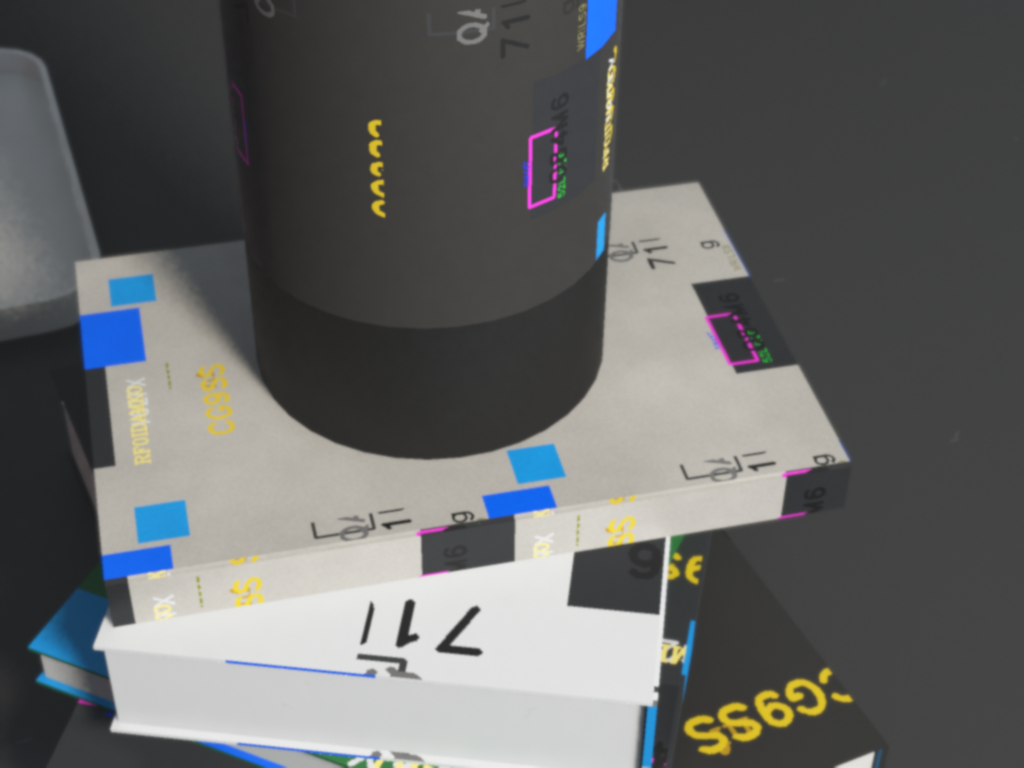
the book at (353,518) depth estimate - 41.8 cm.
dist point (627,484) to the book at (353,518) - 6.4 cm.
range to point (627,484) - 42.7 cm.
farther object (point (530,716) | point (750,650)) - Point (750,650).
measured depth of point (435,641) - 40.9 cm.
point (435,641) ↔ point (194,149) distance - 36.0 cm.
